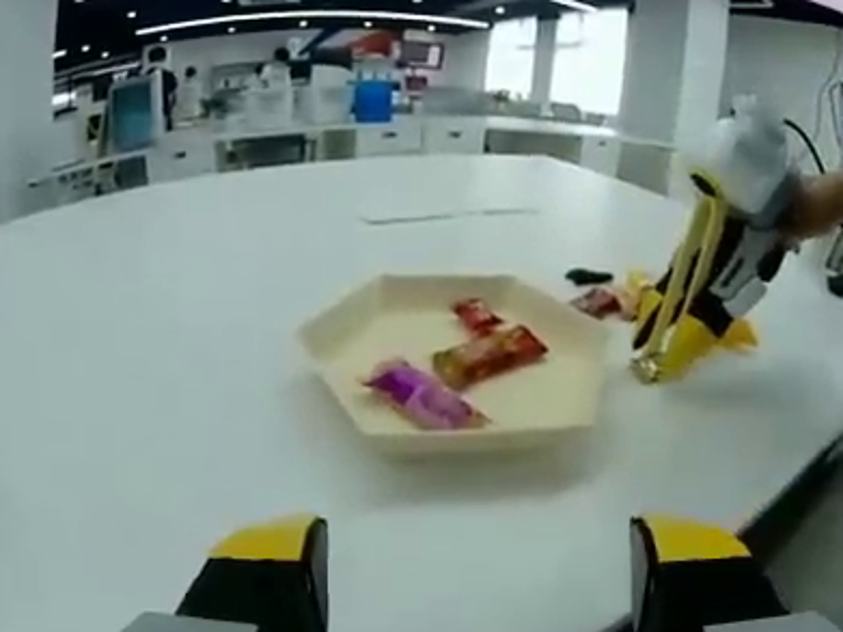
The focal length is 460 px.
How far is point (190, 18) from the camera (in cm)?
419.0
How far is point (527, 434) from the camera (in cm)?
23.8
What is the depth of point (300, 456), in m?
0.238
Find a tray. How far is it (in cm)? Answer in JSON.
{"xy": [397, 316], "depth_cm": 37.7}
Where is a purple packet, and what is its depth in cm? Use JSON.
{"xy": [421, 397], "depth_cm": 26.1}
